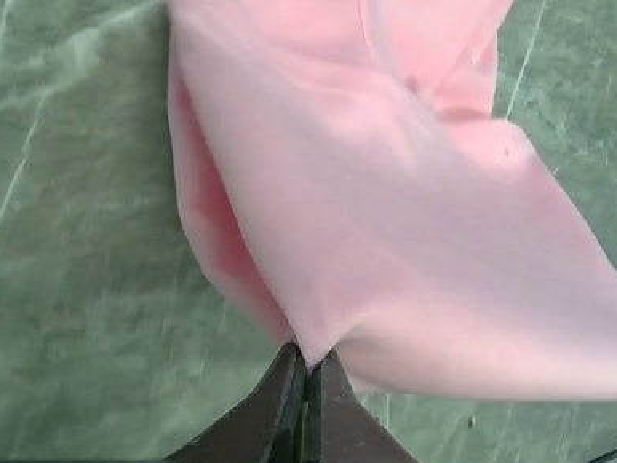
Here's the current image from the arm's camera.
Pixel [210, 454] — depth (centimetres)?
8.1
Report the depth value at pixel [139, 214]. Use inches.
10.3
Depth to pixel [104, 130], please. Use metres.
0.250
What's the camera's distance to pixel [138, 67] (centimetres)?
25.7
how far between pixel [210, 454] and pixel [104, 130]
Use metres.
0.194
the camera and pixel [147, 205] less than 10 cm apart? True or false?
false
